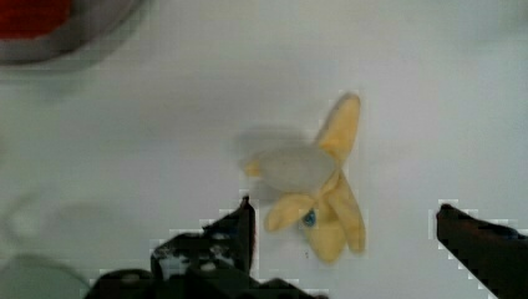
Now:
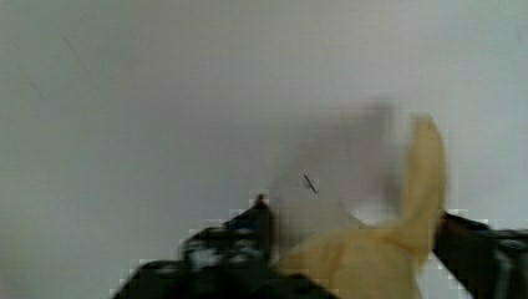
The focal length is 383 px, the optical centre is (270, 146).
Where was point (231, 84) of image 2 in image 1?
[242, 127]
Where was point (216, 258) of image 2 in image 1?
on the gripper
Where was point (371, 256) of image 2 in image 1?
[326, 200]
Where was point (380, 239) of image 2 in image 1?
[329, 192]
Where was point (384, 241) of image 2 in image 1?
[331, 192]
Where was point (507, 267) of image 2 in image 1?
on the gripper
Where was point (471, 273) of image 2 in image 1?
on the gripper
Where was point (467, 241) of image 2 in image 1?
on the gripper
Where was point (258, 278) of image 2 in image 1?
on the gripper
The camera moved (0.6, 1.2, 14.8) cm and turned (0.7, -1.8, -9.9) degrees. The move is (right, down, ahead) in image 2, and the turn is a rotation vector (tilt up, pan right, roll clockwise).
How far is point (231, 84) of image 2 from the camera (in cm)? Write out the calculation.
Match in image 1: (242, 127)
Lens distortion: small
Corrected for the turn = (242, 127) rotated by (-0.7, 1.8, 9.9) degrees = (257, 128)
Shift in y = 128 - 84 = 44 px
Pixels from centre = 128 - 146 = -18 px
Depth = (focal length × move down - pixels from centre × move ahead) / shift = (383 × 1.2 - (-18) × 14.8) / 44 = (459.6 - (-266.4)) / 44 = 726 / 44 = 16.5 cm
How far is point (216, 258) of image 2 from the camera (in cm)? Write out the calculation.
Match in image 1: it moves with the camera, so can't triangulate
Depth by eye ≈ 10.7 cm
